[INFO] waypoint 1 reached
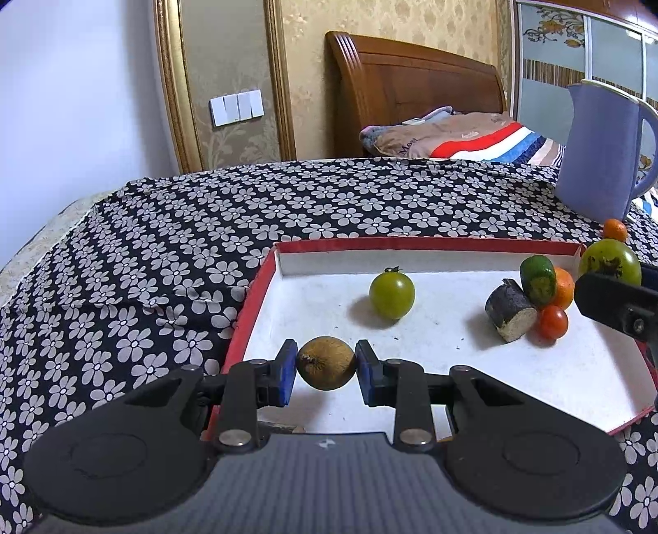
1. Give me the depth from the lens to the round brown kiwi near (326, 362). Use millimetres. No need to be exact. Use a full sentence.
The camera is 137 millimetres from the round brown kiwi near (326, 362).
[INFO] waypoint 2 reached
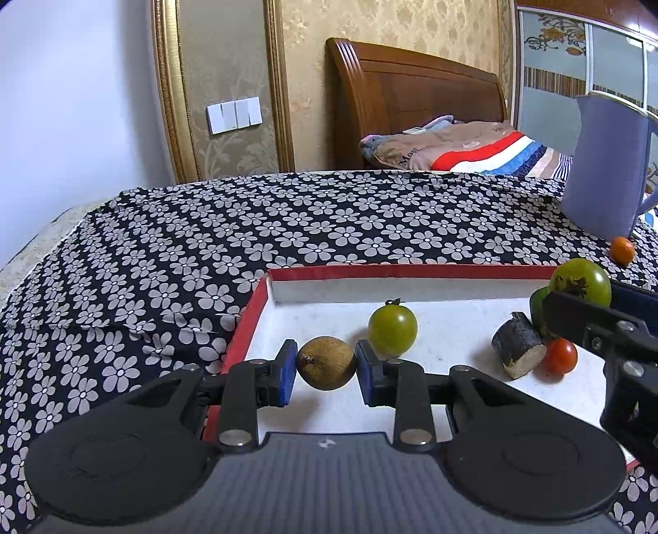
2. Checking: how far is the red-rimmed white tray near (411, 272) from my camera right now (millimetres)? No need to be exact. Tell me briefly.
It's 238 millimetres away.
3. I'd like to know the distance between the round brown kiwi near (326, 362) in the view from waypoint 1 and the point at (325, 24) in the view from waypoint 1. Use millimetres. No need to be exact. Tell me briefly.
Looks like 1258 millimetres.
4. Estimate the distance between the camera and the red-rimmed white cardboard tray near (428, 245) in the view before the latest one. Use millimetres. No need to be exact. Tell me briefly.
It's 255 millimetres away.
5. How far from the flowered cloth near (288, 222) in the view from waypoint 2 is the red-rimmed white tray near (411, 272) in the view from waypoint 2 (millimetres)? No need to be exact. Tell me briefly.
approx 205 millimetres
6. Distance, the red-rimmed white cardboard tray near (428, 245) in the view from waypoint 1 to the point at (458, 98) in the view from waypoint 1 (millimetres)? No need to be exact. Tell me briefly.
~1718 millimetres
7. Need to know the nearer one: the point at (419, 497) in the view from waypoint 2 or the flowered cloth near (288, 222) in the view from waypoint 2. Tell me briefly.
the point at (419, 497) in the view from waypoint 2
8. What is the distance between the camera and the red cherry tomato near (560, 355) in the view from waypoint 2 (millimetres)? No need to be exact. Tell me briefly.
It's roughly 169 millimetres from the lens.
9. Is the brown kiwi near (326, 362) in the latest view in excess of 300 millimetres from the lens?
no
